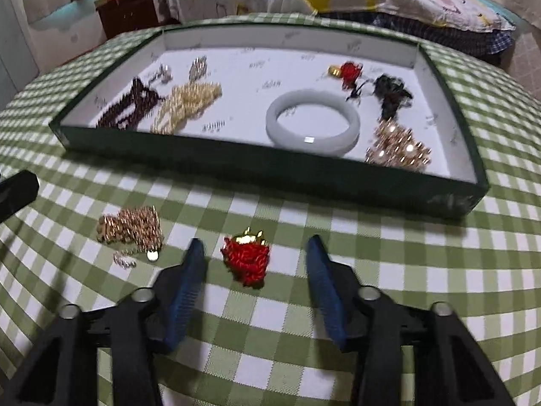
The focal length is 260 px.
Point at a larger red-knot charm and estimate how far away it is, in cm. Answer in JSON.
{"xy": [244, 252], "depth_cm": 11.9}
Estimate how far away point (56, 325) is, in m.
0.054
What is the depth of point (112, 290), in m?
0.120
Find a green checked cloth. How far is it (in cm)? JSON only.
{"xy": [256, 369], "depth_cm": 9.3}
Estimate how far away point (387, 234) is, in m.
0.128
